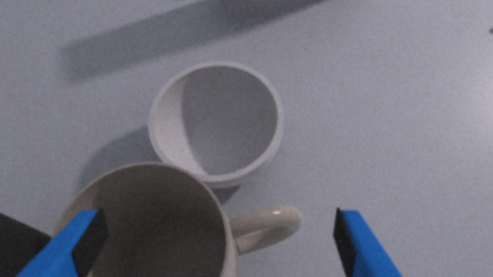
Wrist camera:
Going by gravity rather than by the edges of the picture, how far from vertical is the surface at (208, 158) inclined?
90°
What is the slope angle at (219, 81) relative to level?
78°
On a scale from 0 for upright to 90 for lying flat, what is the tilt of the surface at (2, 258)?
2°
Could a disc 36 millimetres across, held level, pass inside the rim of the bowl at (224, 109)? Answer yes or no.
yes
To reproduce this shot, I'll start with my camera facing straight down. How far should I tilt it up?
26°
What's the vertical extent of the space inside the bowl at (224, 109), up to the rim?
39 millimetres
